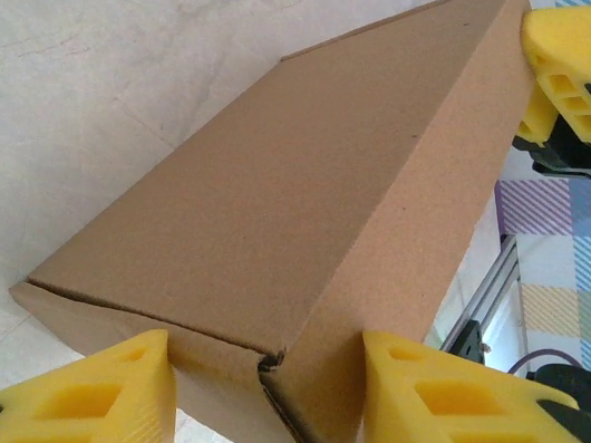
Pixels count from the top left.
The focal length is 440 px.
> Please report the distance between the lens and the box near x=301, y=211.
The box near x=301, y=211 sits about 10.6 cm away.
> Am I supposed to move up or down in my camera frame to point at the box near x=301, y=211?
Direction: up.
> Lateral shift needed to align the end effector with the box near x=301, y=211?
Around 0.9 cm right.
